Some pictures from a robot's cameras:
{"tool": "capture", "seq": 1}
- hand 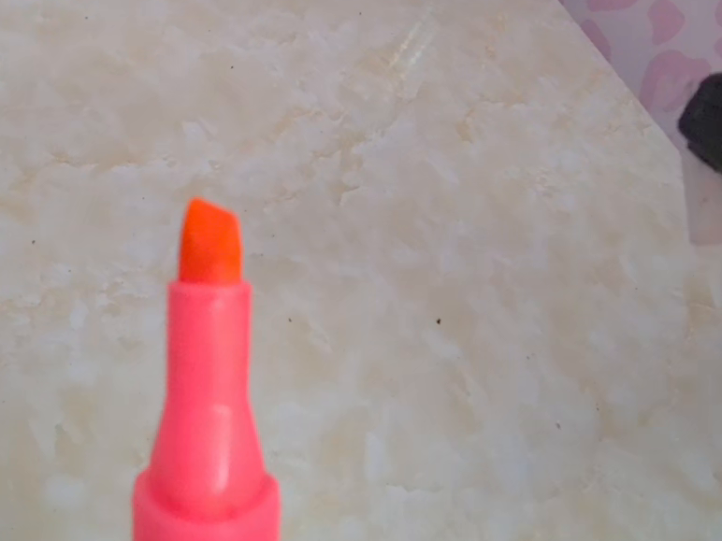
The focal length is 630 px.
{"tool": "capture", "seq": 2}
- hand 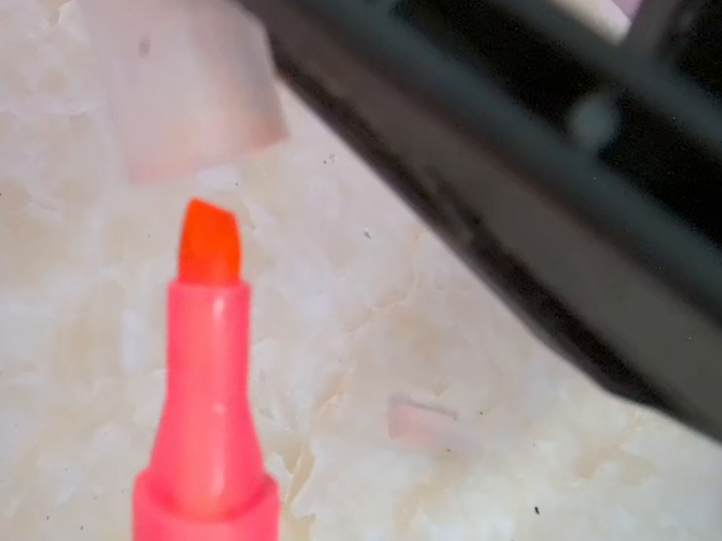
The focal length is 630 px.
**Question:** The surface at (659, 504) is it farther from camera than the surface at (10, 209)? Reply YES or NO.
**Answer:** YES

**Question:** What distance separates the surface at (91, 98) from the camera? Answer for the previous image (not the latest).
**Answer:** 14 inches

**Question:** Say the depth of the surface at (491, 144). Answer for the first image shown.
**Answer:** 21 inches

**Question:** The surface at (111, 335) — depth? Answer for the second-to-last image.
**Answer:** 11 inches

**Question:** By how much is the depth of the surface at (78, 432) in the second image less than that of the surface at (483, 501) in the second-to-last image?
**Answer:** 5 inches

